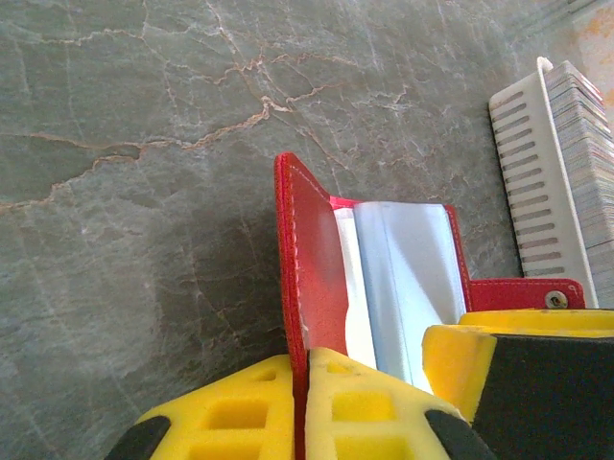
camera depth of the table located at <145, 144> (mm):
108
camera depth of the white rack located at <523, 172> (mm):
261
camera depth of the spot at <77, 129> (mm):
97
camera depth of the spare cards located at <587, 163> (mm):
234
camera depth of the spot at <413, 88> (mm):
219
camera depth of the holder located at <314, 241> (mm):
107
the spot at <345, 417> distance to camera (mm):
71
